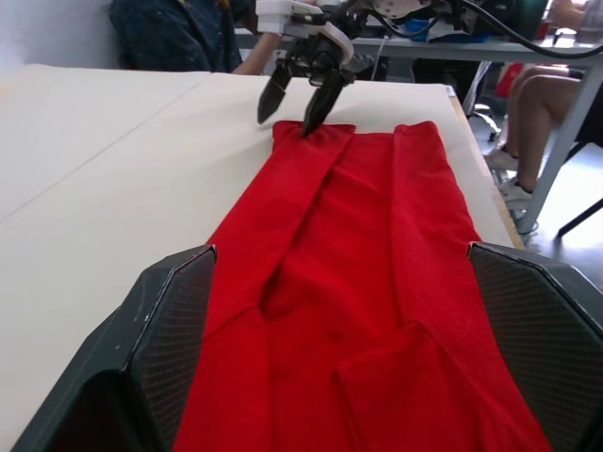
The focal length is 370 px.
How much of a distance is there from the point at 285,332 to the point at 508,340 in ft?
0.414

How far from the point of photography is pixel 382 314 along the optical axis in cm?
20.1

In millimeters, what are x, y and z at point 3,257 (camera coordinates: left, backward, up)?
(206, -251, -22)

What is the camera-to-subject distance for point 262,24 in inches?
14.14

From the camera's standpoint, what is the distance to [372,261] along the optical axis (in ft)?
0.787

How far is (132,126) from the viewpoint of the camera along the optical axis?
1.514ft

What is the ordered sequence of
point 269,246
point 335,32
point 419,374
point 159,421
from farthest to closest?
point 335,32 > point 269,246 > point 419,374 > point 159,421

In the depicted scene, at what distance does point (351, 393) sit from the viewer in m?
0.161

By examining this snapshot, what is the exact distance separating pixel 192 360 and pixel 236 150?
1.126 feet

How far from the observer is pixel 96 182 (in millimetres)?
341

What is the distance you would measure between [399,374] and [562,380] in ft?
0.356

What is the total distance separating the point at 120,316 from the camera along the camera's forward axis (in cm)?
6.4

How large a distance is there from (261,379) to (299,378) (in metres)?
0.017

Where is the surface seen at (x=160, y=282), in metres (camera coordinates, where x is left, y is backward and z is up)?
(0.027, -0.072, -0.011)

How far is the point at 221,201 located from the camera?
311mm

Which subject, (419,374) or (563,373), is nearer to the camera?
(563,373)

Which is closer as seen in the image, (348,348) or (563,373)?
(563,373)

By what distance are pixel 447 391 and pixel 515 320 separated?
0.098 metres

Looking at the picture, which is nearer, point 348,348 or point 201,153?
point 348,348

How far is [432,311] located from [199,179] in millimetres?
239

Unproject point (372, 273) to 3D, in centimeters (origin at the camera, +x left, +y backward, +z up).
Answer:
(-4.4, -23.0, -3.0)

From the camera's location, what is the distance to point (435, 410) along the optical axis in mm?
155

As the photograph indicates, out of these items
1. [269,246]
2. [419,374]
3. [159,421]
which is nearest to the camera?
[159,421]
